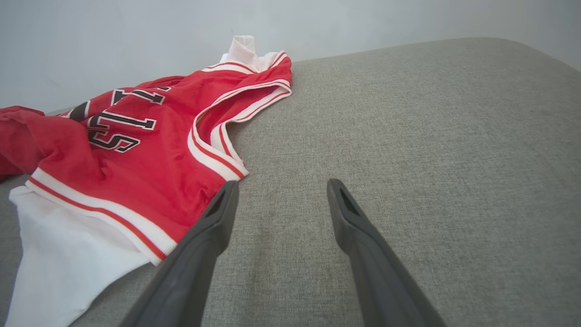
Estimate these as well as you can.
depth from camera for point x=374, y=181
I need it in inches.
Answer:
6.0 in
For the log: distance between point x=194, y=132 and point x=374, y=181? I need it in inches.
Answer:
6.1 in
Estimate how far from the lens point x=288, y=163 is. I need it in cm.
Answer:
17.5 cm
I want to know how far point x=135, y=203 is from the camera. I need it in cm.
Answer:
15.5 cm
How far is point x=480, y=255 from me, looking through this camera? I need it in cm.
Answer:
11.4 cm
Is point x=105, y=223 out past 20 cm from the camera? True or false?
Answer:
false
